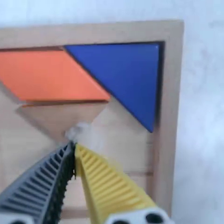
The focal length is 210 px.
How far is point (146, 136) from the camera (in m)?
0.125
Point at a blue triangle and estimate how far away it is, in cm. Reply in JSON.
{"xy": [127, 79], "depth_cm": 10.9}
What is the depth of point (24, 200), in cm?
8.4
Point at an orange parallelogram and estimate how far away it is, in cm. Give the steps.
Pixel: (37, 74)
Opposite edges: (39, 48), (40, 102)
Size in the image = sqrt((40 - 39)**2 + (102 - 48)**2) = 54 px
Real size ~ 2.8 cm
Depth = focal length * real size / size in the image = 210 * 2.8 / 54 = 10.9 cm
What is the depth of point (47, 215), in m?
0.079
